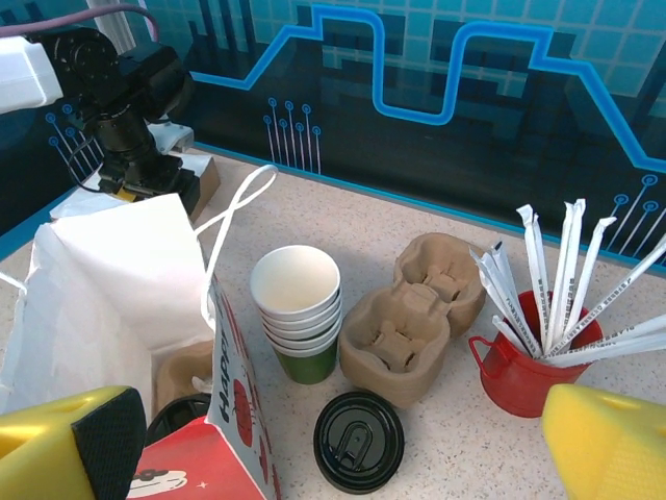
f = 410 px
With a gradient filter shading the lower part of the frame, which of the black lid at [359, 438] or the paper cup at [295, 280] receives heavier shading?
The black lid.
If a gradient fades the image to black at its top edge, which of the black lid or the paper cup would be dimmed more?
The paper cup.
